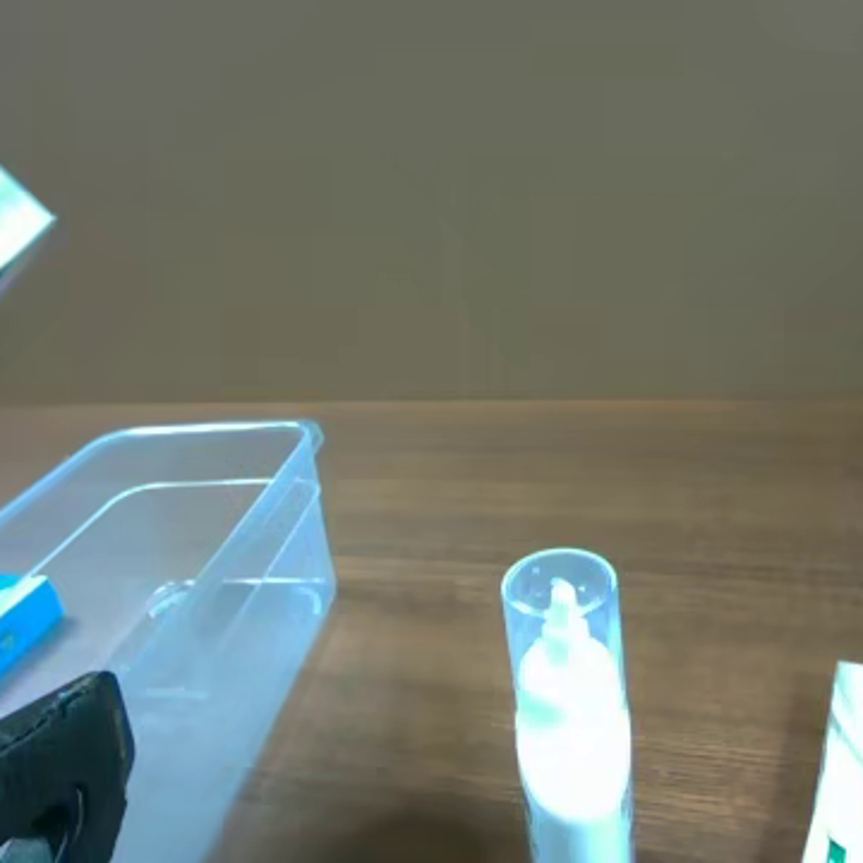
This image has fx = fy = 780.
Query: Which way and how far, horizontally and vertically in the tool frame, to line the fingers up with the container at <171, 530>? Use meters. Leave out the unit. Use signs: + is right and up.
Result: (-0.196, -0.158)
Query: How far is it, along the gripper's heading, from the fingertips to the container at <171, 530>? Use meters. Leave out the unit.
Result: 0.293
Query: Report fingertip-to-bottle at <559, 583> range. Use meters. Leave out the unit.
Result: 0.085
